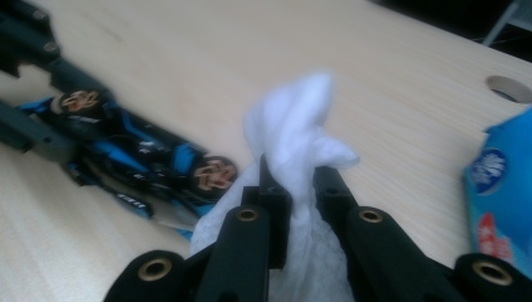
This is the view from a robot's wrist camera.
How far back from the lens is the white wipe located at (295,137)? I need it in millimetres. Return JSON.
{"estimate_mm": 90}
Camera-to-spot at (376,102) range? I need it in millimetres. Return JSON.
{"estimate_mm": 263}
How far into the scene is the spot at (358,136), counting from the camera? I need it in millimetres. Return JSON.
{"estimate_mm": 232}
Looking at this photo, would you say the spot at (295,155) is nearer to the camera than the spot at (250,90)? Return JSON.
{"estimate": true}
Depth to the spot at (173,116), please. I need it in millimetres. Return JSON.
{"estimate_mm": 233}
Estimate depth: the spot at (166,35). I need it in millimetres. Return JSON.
{"estimate_mm": 316}
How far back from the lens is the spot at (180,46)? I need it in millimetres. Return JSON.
{"estimate_mm": 303}
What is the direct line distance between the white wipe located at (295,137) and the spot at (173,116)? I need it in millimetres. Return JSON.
{"estimate_mm": 170}
